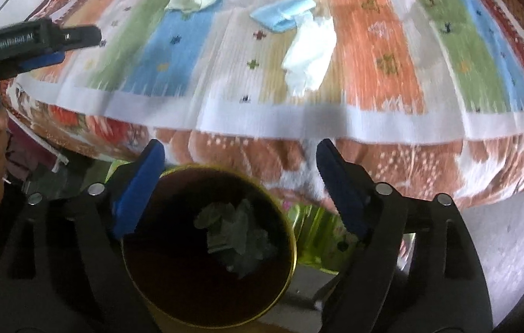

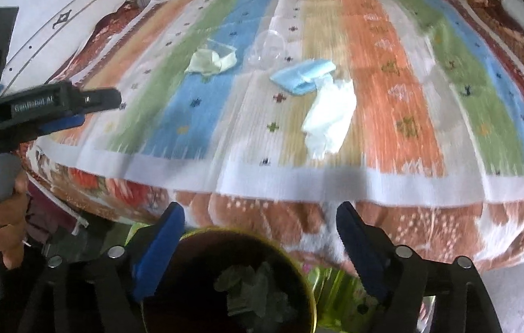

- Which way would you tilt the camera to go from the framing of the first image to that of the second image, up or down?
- Up.
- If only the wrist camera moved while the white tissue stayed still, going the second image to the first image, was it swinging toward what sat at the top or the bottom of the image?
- The bottom.
